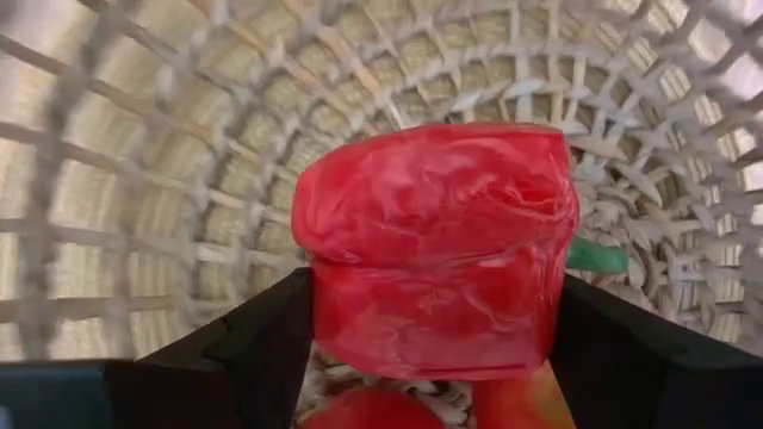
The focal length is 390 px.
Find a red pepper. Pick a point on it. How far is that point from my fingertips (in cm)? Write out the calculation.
Where the fingertips would meet: at (420, 285), depth ≈ 11.0 cm
Red pepper: at (435, 243), depth ≈ 8.8 cm
Ahead = object depth − fingertip depth = 8.8 − 11.0 = -2.2 cm
Right of the fingertips ≈ 0.1 cm
Down from the fingertips ≈ -1.3 cm
Straight-line distance = √(ahead² + right² + down²) = √((-2.2)² + 0.1² + (-1.3)²) = 2.6 cm
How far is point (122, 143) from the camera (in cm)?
15.2
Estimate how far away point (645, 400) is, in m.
0.06
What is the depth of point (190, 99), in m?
0.16
